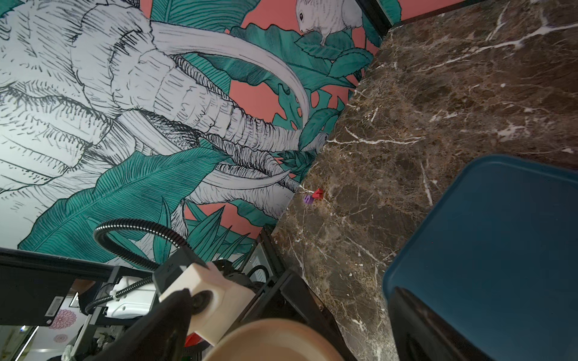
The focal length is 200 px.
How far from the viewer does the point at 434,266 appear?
1.009ft

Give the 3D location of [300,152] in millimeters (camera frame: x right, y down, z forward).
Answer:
(49, -106, 693)

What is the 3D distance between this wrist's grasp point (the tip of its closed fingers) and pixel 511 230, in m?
0.332

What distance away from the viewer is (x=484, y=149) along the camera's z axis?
0.316 meters

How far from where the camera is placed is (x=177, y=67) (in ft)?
1.590

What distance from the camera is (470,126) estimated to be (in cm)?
34.1

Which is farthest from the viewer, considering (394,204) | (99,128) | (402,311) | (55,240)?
(55,240)

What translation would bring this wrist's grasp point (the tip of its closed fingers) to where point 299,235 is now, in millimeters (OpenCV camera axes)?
(37, 82, 486)

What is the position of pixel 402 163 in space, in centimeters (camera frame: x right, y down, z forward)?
(23.8, -4.3, 41.5)

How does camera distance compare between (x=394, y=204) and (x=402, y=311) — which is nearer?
(x=402, y=311)

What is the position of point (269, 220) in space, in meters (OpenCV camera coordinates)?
(-0.061, 0.120, 0.744)

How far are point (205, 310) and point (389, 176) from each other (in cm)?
40.5

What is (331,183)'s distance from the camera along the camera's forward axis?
0.556 m

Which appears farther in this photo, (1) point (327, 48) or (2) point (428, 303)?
(1) point (327, 48)

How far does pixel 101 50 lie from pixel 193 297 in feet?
1.805

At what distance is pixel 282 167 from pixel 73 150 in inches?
20.87

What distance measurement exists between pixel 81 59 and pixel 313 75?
551 millimetres

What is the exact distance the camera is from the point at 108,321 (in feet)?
1.132

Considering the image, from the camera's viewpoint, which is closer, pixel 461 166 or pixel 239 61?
pixel 461 166

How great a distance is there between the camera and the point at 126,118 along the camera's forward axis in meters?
0.483

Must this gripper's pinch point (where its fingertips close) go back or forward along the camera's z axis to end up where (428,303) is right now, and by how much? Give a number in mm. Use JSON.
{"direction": "forward", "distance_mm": 202}

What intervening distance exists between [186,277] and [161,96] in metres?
0.497

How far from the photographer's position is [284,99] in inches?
23.94

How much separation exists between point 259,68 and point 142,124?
326mm

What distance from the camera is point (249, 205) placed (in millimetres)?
692

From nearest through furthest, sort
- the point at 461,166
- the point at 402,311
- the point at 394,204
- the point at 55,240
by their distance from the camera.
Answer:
1. the point at 402,311
2. the point at 461,166
3. the point at 394,204
4. the point at 55,240

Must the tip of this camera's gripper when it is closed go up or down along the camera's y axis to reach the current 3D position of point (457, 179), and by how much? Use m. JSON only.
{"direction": "up", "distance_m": 0.060}
